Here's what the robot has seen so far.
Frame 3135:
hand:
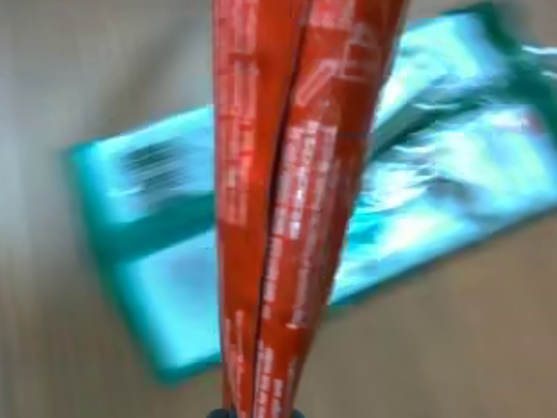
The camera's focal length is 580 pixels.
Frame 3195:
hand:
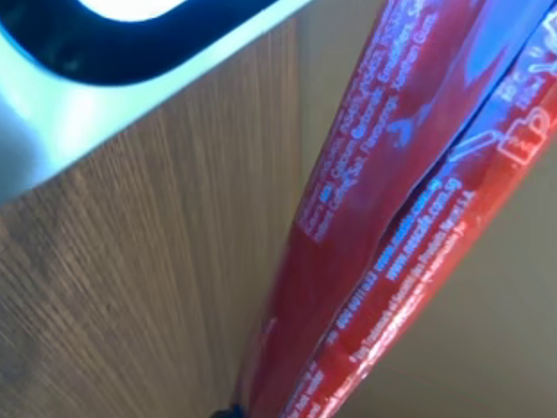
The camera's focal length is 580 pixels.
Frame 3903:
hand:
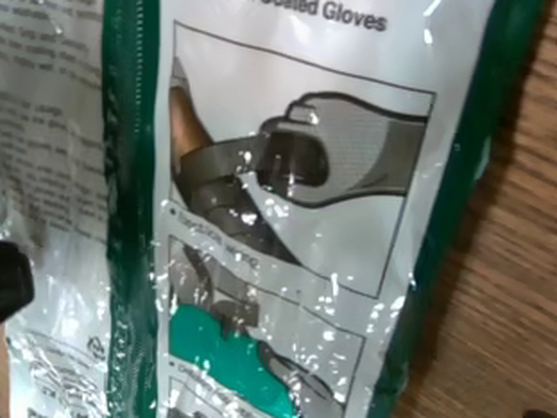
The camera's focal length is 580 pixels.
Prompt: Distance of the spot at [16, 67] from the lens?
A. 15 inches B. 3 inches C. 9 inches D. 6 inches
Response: D

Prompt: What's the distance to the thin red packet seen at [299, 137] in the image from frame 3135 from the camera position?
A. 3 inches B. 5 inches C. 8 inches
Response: A

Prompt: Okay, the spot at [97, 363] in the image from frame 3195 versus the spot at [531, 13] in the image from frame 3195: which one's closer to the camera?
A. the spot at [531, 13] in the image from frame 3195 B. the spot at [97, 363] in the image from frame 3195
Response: A

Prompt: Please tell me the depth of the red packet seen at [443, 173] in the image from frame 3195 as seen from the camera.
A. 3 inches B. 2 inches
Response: B

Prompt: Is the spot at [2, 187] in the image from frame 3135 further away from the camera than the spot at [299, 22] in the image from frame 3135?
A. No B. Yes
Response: B

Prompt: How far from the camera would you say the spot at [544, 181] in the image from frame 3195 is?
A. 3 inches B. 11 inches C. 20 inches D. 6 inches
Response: B

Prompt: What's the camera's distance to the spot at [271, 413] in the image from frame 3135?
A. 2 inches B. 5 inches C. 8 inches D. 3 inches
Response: D

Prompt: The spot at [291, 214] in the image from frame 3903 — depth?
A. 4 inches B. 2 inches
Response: A

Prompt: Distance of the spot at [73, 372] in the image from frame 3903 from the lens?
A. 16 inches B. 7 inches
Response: B

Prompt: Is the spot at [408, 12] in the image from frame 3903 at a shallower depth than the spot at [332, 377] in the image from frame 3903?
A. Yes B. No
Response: A

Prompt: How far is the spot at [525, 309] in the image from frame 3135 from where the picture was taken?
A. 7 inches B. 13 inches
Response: B

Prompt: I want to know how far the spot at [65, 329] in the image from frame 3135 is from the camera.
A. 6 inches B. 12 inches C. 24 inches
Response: B

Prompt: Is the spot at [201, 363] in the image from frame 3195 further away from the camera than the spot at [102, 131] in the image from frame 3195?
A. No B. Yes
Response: B

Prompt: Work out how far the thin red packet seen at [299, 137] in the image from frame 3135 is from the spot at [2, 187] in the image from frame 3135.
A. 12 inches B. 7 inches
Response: A

